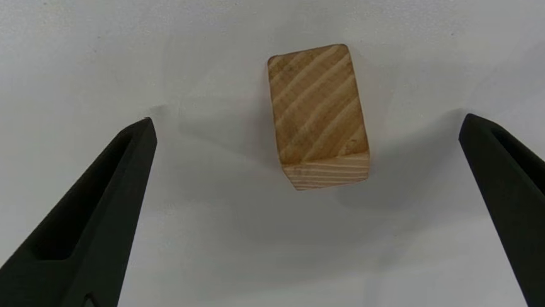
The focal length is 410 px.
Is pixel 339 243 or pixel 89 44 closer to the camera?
pixel 89 44

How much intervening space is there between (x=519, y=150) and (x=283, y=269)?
0.320 feet

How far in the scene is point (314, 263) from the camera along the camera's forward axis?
6.30 inches

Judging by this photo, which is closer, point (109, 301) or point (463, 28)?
point (109, 301)

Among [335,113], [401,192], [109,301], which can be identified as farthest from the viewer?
[401,192]

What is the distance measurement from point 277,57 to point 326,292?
0.099 meters

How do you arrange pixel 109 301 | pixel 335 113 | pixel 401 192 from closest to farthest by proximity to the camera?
pixel 109 301
pixel 335 113
pixel 401 192

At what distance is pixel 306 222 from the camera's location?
151mm

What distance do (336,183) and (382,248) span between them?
0.119ft

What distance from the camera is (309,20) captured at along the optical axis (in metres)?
0.117

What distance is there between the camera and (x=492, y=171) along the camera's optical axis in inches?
3.99

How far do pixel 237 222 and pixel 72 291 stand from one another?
8.5 cm

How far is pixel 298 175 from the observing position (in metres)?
0.123

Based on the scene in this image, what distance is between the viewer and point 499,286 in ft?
0.525

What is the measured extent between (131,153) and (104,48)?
0.043 meters

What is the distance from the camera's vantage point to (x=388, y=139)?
0.437 ft

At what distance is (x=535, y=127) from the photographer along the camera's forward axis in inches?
5.05

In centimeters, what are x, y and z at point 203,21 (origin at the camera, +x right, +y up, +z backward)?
(-2.0, 3.9, -12.0)

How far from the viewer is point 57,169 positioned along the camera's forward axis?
14.7cm

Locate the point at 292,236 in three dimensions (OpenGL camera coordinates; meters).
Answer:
(0.008, -0.031, -0.154)

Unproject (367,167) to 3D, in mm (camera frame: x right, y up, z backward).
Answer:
(29, -4, -123)

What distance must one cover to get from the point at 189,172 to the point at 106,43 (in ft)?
0.162

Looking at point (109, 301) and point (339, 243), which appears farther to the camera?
point (339, 243)
